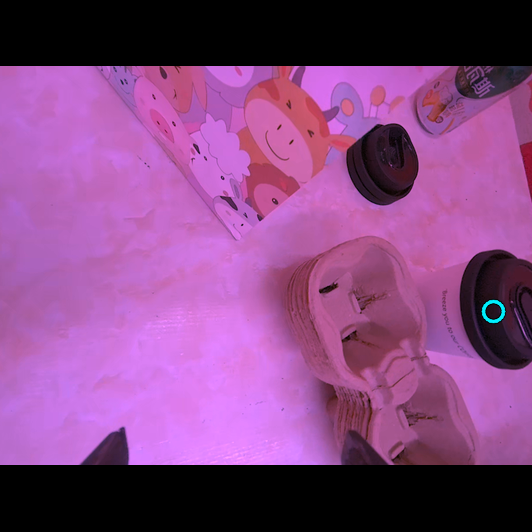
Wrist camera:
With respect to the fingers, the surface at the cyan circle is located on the right.
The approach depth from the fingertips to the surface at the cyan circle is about 4.7 inches.
